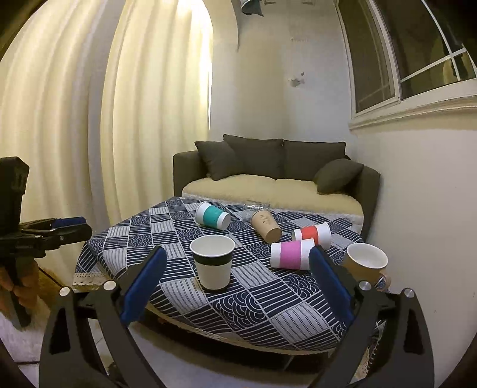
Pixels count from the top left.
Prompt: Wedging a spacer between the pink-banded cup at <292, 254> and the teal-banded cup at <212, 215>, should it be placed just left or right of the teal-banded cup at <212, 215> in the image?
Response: right

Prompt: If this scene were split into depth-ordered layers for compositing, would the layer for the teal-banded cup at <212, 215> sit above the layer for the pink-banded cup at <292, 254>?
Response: no

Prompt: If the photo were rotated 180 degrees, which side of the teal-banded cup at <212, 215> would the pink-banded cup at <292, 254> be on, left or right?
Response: left

